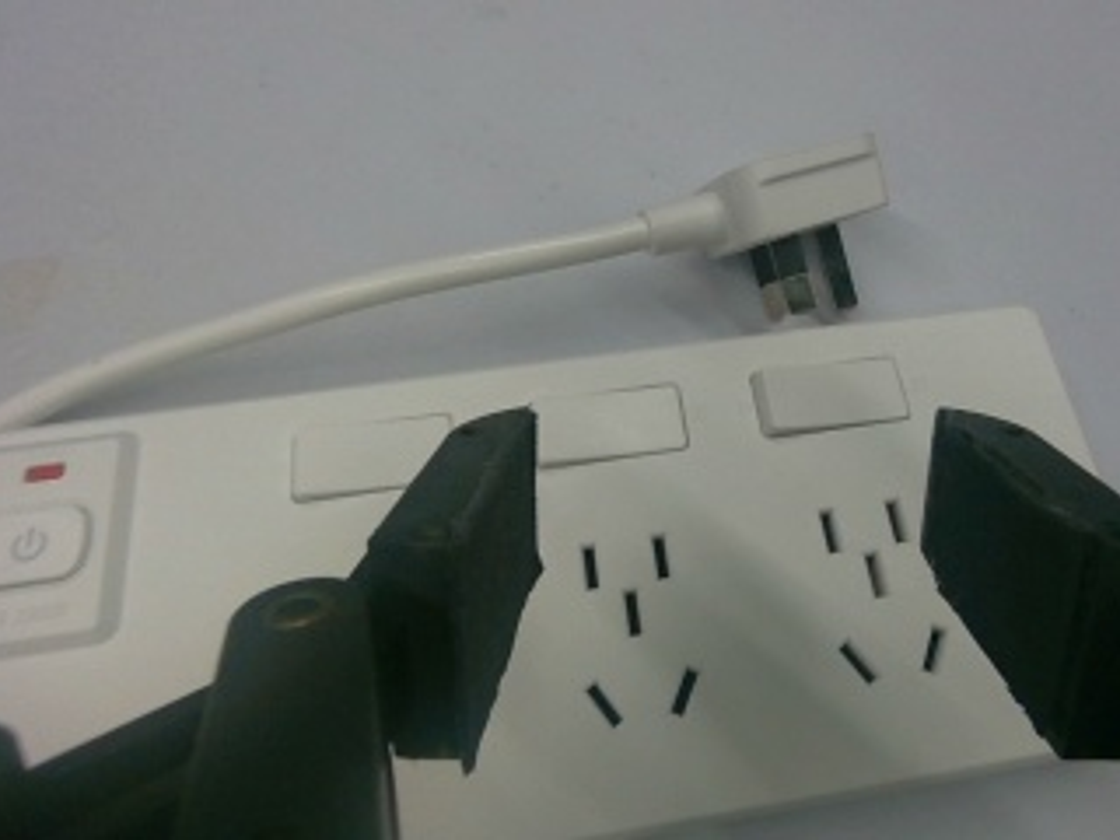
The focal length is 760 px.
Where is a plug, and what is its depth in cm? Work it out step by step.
Location: (771, 208)
Endpoints: (754, 162), (790, 308)
Span in pixels = √((790 - 754)² + (308 - 162)²) = 150 px
Physical span ≈ 3.3 cm
Distance from the camera = focal length × physical span / span in pixels = 760 × 3.3 / 150 = 16.7 cm
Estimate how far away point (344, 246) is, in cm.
18.9
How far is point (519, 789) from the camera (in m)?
0.122
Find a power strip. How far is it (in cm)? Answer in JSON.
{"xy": [750, 673], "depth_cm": 13.0}
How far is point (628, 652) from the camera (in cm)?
13.1
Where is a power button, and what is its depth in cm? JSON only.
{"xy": [33, 544], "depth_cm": 13.2}
